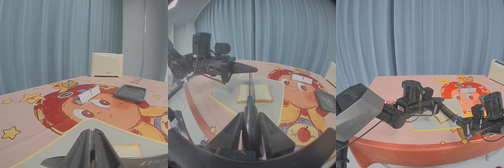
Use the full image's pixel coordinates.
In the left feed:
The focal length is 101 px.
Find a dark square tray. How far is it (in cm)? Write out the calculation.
Position in the image: (129, 92)
Endpoints: (116, 90), (145, 96)
Apparent size = sqrt((145 - 116)^2 + (96 - 90)^2) = 30 px
Physical size: about 11.3 cm
Distance from the camera = focal length * physical size / apparent size = 101 * 11.3 / 30 = 38.0 cm
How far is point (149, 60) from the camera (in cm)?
240.1
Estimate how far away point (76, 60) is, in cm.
134.2
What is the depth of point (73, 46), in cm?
123.9
